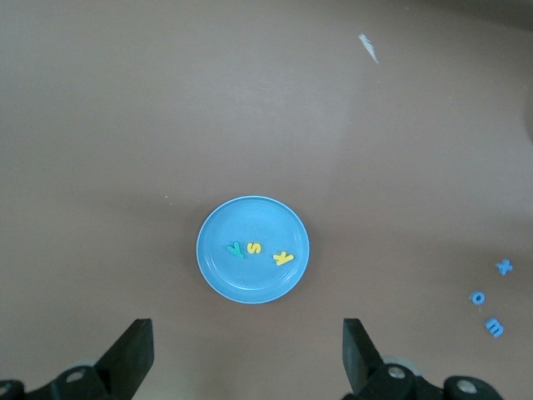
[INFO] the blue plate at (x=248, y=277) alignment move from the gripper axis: left by 28mm, down by 110mm
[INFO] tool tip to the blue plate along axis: 422mm
